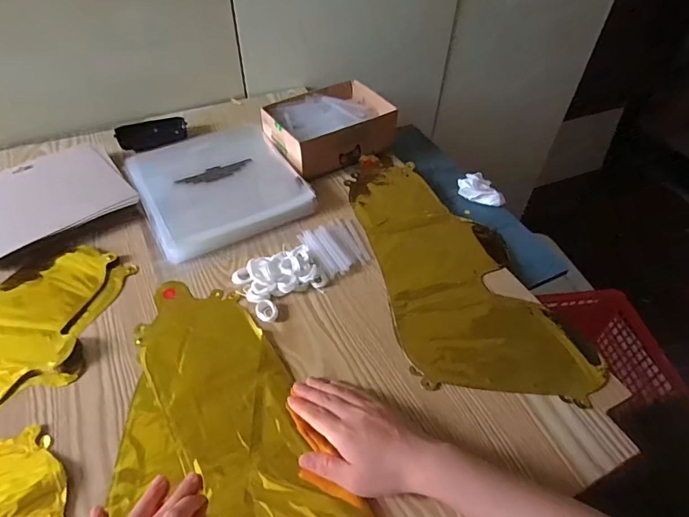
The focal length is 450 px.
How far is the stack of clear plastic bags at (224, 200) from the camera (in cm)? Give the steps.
Edge pixels: (157, 245), (311, 187)
Physical size ≈ 24.6 cm
Apparent size = √((311 - 157)² + (245 - 187)²) = 165 px
Depth = focal length × physical size / apparent size = 450 × 24.6 / 165 = 67.1 cm
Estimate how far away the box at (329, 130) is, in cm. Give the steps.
Edge pixels: (275, 146), (396, 108)
Physical size ≈ 20.5 cm
Apparent size = √((396 - 275)² + (146 - 108)²) = 127 px
Depth = focal length × physical size / apparent size = 450 × 20.5 / 127 = 72.6 cm
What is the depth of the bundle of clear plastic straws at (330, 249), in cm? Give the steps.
Edge pixels: (313, 258), (361, 234)
Physical size ≈ 7.1 cm
Apparent size = √((361 - 313)² + (258 - 234)²) = 54 px
Depth = focal length × physical size / apparent size = 450 × 7.1 / 54 = 59.2 cm
